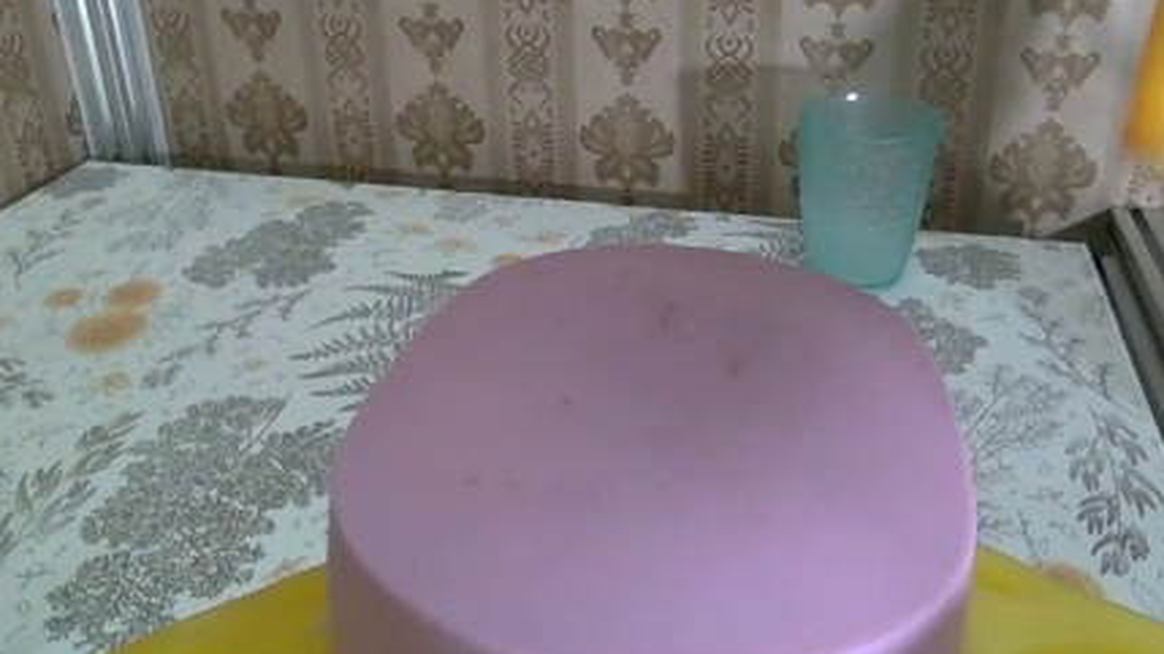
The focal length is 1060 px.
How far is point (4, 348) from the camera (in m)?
0.55
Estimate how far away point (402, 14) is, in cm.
74.7
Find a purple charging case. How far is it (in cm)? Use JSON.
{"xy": [649, 546], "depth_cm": 5.7}
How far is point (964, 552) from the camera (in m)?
0.06
